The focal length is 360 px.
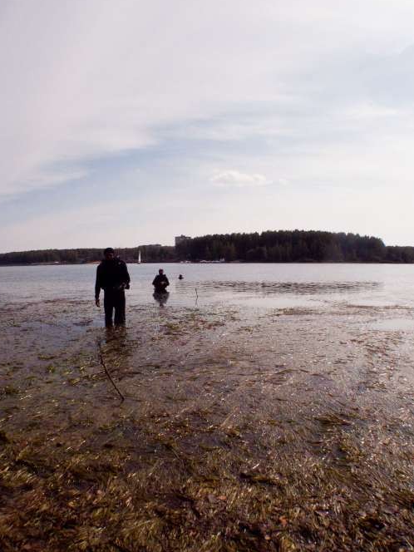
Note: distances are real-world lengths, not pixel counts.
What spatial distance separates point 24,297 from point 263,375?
24254mm

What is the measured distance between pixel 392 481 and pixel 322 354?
18.2ft

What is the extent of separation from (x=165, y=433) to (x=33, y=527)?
2.03 meters

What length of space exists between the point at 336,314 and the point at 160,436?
44.6 feet

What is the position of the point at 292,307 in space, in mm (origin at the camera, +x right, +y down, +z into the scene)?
(4564, 1727, 19530)

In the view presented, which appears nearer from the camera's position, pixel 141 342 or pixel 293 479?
pixel 293 479

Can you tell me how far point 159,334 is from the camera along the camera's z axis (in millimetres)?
11880

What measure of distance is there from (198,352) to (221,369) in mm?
1687

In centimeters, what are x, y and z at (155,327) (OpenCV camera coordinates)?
(-191, 194, 1321)

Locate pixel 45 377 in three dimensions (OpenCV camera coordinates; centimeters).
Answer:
(-326, 206, 719)

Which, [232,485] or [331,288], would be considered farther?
[331,288]

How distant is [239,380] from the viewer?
7.05 meters

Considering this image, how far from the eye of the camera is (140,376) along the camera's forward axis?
7338mm

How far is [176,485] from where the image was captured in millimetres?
3546

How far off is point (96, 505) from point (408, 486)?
2963 mm

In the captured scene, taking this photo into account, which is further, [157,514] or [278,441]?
[278,441]

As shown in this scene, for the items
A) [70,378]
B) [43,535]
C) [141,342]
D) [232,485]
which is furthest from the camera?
[141,342]

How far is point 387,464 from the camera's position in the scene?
399cm

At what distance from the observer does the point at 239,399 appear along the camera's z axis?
6004 millimetres

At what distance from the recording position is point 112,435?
15.3 feet

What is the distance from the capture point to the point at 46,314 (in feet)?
55.4

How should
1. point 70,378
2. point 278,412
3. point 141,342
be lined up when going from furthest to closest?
point 141,342
point 70,378
point 278,412

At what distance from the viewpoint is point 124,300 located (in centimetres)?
1341
